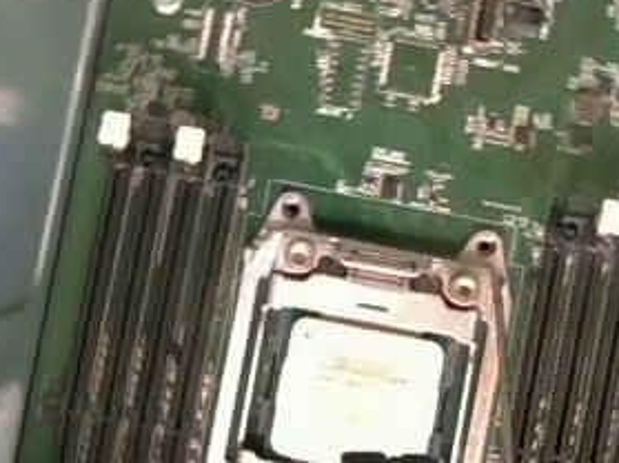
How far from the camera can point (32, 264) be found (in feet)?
0.795

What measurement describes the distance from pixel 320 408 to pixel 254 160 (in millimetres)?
71

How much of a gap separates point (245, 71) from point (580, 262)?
108 mm

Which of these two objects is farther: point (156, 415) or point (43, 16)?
point (156, 415)

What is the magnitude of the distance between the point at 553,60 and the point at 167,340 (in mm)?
134

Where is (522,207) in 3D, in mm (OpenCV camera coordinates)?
(60, -7, 248)

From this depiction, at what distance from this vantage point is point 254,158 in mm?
250

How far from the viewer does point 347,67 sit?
0.812 ft

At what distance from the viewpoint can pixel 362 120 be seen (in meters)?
0.248

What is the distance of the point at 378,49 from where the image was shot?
0.811 ft

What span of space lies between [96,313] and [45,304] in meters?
0.017

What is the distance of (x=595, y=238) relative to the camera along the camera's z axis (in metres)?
0.238

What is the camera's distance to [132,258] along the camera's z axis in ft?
0.810

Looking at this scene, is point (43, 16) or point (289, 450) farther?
point (289, 450)

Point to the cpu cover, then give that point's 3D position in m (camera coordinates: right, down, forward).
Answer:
[380,262], at (0.020, 0.008, 0.243)

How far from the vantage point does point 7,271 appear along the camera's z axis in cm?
22.4

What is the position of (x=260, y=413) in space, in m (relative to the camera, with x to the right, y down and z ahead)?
(-0.013, 0.050, 0.251)
